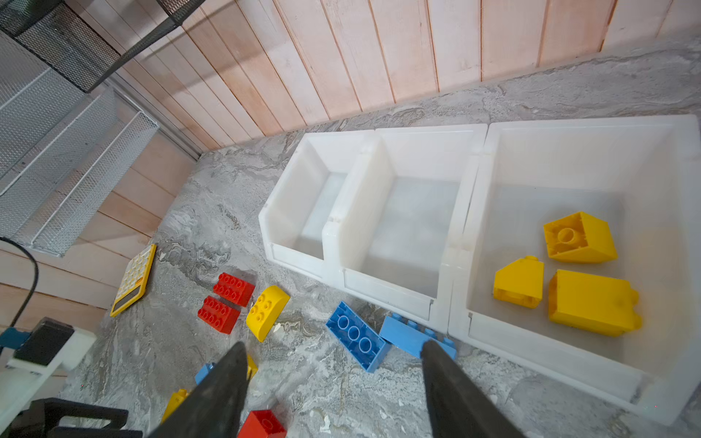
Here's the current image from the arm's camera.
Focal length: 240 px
<question>How far does the small yellow lego at (264, 314) sit from the gripper fingertips?</question>
<answer>About 9.9 inches.</answer>
<question>Lateral shift needed to align the end effector with the blue brick at (359, 338)?</question>
<answer>1.1 inches right.</answer>
<question>Would the blue brick at (359, 338) remain out ahead of the end effector after it moves 2.7 inches forward? Yes or no?</question>
<answer>Yes.</answer>
